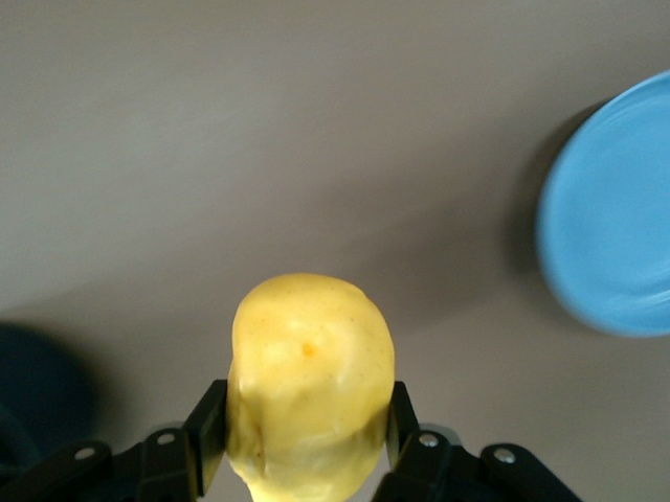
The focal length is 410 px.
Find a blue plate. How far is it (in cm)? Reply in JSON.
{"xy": [603, 208], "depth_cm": 31.4}
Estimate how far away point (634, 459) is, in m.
0.383
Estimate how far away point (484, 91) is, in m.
0.298
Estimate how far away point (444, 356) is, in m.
0.353
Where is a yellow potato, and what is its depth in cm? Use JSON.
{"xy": [310, 379], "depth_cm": 13.4}
